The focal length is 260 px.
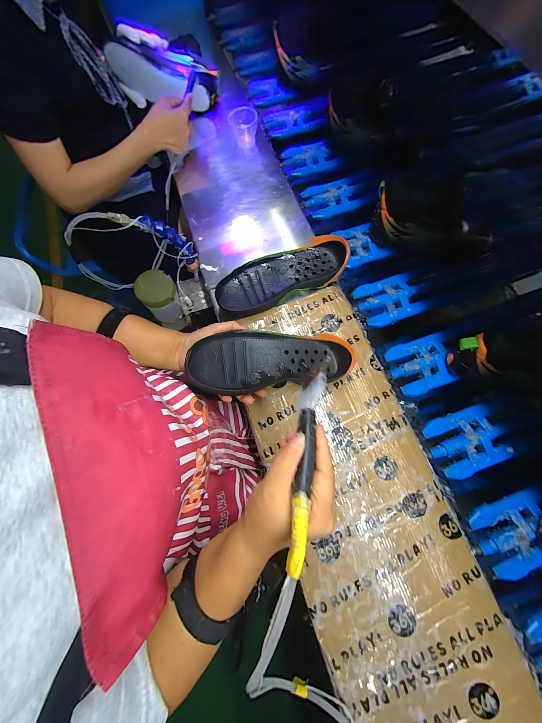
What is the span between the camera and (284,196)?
54.7 centimetres

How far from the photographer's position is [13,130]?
44.4 centimetres

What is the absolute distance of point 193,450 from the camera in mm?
263

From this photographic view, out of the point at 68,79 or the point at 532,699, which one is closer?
the point at 532,699

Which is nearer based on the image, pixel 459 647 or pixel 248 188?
pixel 459 647

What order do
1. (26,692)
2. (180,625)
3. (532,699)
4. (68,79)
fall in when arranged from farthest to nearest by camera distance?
1. (68,79)
2. (532,699)
3. (180,625)
4. (26,692)

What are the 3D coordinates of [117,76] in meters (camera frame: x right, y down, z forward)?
(-0.341, -0.633, 0.568)

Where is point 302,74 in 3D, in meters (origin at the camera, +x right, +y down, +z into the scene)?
(0.079, -0.721, 0.644)

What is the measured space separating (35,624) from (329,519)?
7.20 inches

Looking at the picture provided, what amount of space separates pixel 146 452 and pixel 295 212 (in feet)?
1.727

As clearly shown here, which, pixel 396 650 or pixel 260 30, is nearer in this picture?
pixel 396 650

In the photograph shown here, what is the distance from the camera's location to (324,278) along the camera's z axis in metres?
0.460

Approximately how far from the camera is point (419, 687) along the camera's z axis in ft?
1.020

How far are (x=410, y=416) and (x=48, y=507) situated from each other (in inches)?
17.69

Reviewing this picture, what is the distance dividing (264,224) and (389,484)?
0.527 meters

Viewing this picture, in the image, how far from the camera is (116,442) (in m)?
0.197

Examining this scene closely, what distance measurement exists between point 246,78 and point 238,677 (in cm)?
211.7

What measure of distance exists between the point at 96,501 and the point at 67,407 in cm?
6.8

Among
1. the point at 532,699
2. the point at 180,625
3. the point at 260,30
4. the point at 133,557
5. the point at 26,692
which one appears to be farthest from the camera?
the point at 260,30

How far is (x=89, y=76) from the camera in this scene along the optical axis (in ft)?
1.673

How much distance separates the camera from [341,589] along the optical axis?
1.130ft

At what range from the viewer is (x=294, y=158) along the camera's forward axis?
0.620m

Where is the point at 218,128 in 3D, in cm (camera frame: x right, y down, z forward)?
(-13.1, -58.2, 63.9)
